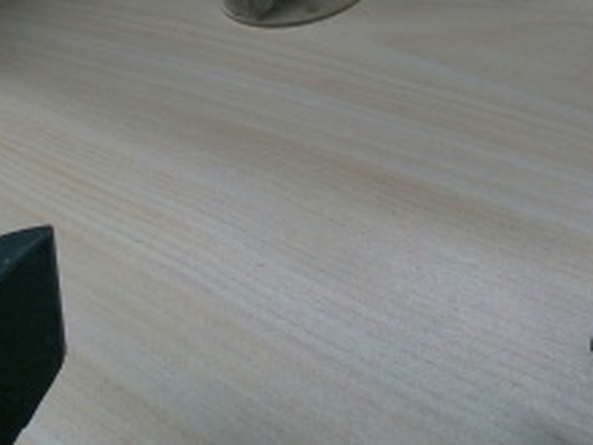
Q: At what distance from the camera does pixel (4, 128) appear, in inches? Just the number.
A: 7.9
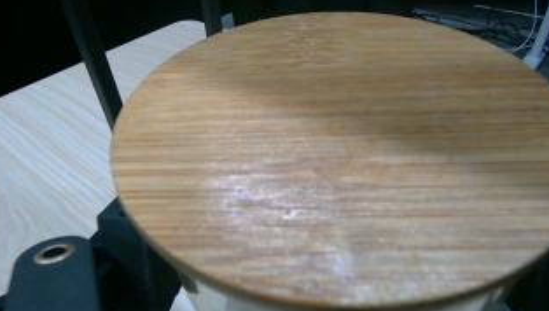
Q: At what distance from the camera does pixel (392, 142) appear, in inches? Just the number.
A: 2.3
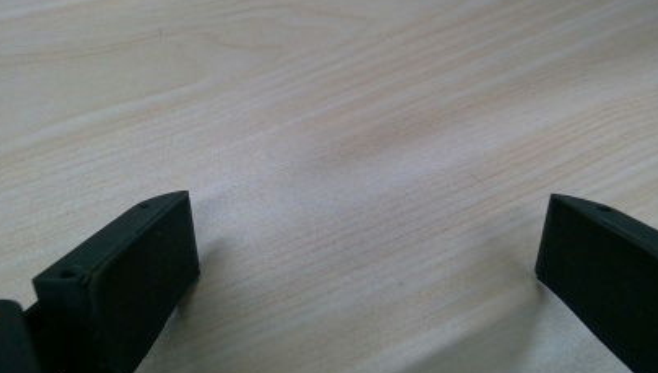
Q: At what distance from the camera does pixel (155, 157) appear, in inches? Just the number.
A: 4.5
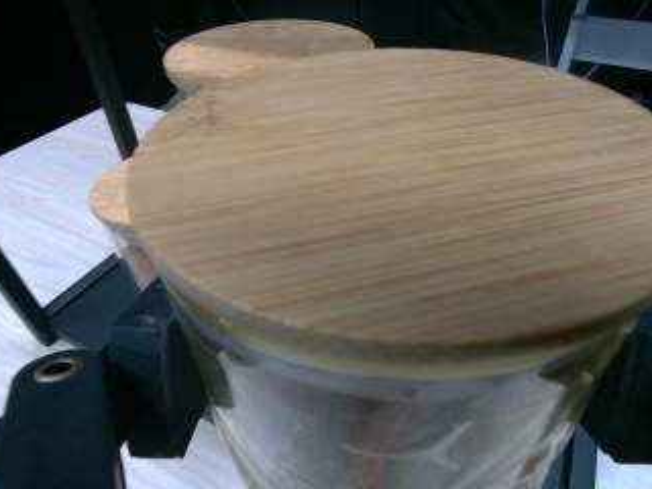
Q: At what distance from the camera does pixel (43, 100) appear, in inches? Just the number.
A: 45.4
